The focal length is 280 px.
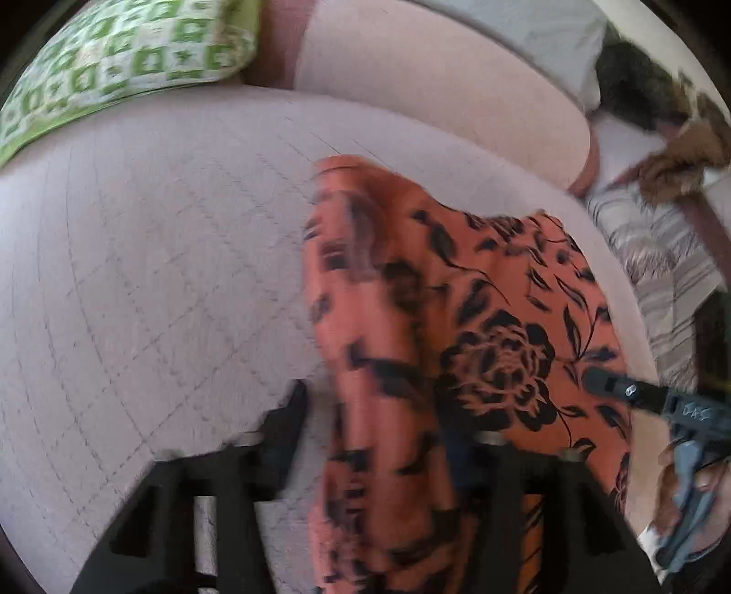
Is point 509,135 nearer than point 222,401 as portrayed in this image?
No

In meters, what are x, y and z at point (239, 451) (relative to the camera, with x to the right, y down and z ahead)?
(-0.036, 0.041, 0.070)

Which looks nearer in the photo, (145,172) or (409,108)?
(145,172)

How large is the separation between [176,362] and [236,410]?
0.040 m

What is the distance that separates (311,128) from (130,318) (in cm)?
23.5

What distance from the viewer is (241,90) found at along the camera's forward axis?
0.244 metres

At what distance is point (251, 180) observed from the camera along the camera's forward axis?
184 mm

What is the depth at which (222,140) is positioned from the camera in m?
0.194

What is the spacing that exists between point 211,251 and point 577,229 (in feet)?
1.693

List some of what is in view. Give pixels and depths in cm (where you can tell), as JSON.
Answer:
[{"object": "pale back cushion", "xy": [434, 92], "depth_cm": 32.7}, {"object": "quilted pale sofa seat", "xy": [160, 274], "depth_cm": 13.3}, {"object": "striped cloth", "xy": [663, 274]}]

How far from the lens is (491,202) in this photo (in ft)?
0.898

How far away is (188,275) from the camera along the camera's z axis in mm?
139

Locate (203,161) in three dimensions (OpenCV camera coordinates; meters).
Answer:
(-0.129, -0.123, 0.177)

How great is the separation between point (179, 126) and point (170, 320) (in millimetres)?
216

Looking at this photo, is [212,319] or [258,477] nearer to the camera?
[258,477]

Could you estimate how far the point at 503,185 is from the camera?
1.019ft

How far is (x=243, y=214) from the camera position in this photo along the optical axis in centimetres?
16.8

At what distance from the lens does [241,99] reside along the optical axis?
23.2cm
